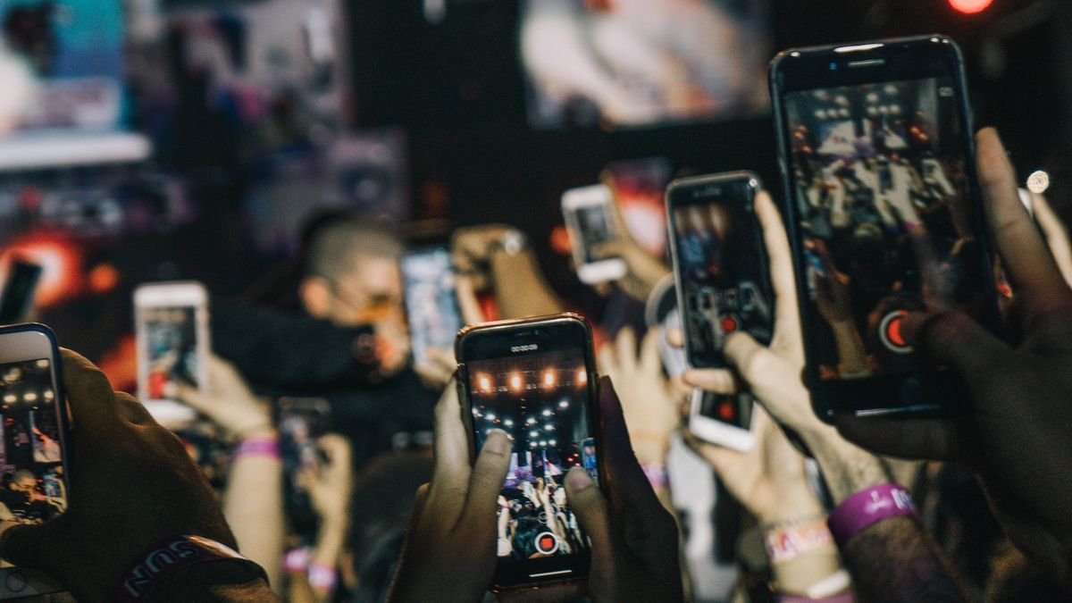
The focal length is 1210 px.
| depth to the purple wristband at (868, 511) | 0.799 metres |
| depth to the white smartphone at (171, 346) | 1.164 metres |
| depth to the patterned wristband at (172, 564) | 0.677 metres |
| depth to the surface at (815, 258) | 0.781 metres |
